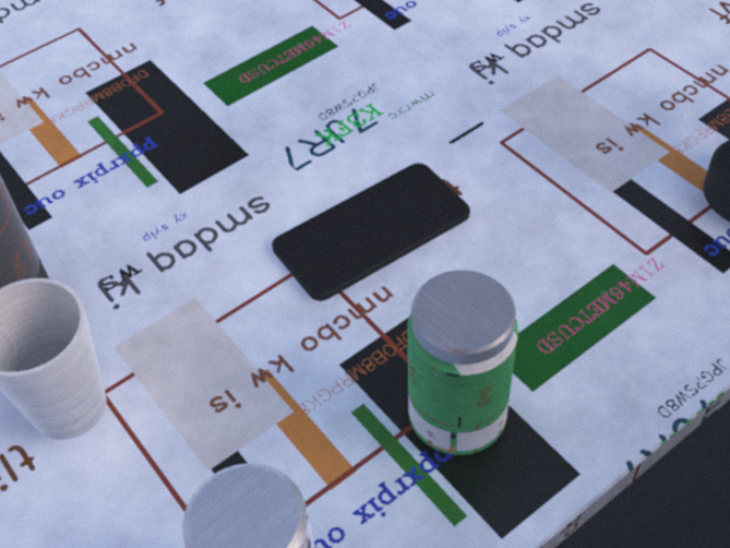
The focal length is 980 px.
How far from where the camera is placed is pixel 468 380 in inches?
23.10

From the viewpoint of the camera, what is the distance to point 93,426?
691 mm

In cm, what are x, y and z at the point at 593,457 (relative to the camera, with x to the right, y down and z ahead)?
(15.2, 12.3, 66.1)

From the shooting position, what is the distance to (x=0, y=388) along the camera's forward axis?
24.63 inches

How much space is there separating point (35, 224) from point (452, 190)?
347 millimetres

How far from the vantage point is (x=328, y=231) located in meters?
0.783

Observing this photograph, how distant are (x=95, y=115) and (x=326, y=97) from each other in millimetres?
212

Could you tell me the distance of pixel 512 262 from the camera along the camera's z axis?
76.6 centimetres

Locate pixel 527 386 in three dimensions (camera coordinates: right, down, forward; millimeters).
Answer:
(115, 80, 697)

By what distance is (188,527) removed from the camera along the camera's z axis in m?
0.513

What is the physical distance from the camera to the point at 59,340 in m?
0.686

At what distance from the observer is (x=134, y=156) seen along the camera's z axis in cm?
85.7

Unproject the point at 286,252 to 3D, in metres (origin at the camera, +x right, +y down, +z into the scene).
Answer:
(-0.062, -0.017, 0.772)

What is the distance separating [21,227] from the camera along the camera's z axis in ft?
2.295

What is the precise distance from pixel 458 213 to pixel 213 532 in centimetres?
36.7
